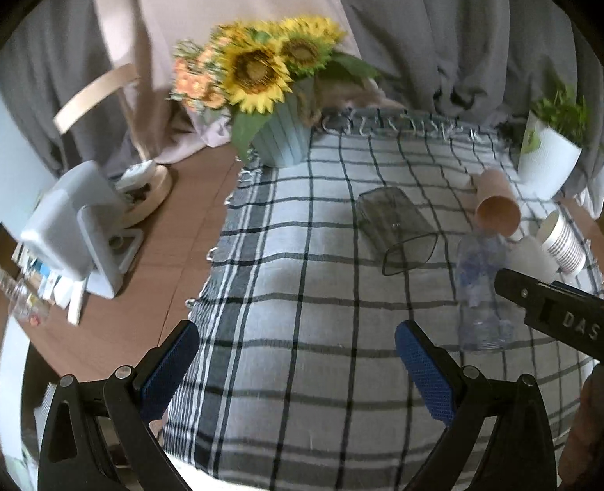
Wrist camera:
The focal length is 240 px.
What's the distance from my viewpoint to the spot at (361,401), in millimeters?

183 mm

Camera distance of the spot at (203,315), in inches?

10.2 in

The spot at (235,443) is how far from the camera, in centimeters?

16.6 cm

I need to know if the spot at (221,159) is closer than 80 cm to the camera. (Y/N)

Y

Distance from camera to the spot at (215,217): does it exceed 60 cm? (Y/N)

N

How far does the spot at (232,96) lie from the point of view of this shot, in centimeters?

23.9 cm

